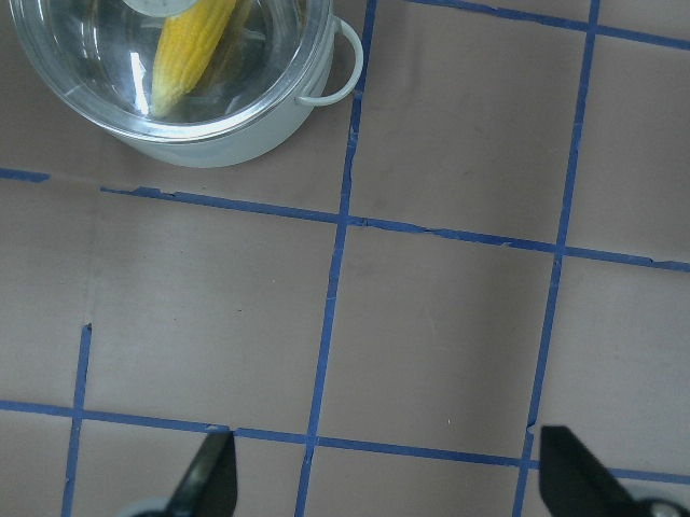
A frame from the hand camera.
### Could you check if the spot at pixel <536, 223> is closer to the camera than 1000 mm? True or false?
True

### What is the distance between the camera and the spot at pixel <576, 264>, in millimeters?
About 546 mm

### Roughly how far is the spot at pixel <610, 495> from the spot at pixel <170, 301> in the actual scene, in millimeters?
About 479 mm

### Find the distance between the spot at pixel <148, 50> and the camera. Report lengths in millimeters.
About 445 mm

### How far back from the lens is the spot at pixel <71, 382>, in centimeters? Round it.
About 52 cm

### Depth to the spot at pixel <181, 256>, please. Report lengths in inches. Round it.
About 21 in

